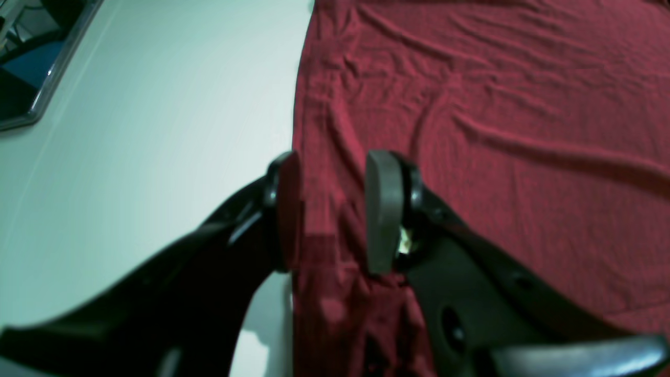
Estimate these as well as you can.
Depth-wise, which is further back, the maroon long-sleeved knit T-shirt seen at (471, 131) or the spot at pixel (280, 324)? the maroon long-sleeved knit T-shirt seen at (471, 131)
